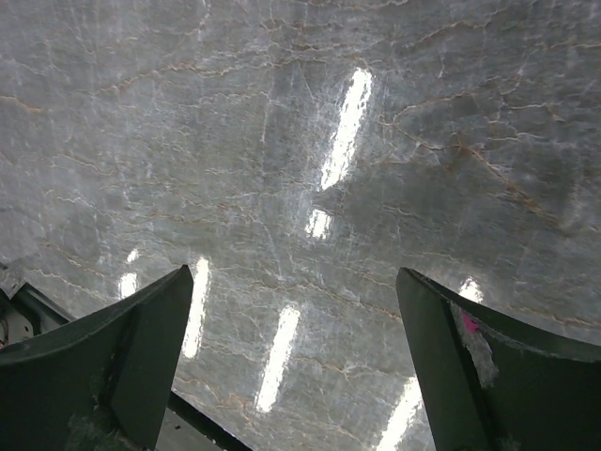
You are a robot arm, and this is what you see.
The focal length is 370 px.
1. Tell me the distance from the viewpoint to the spot at (420, 47). In cm, please. Answer in a sentence.
The range from the camera to the spot at (420, 47) is 14.5 centimetres.
2. In this image, which is closer: the spot at (134, 157) or the spot at (430, 41)? Answer in a sentence.
The spot at (134, 157) and the spot at (430, 41) differ in depth, and the closer of them is the spot at (430, 41).
3. Measure the straight-line distance from the spot at (218, 55) to the spot at (273, 373). In cm, please. Answer in a sentence.
As the crow flies, the spot at (218, 55) to the spot at (273, 373) is 19.2 centimetres.
4. Would you say the spot at (265, 258) sits under 9.7 centimetres away from the camera?
no
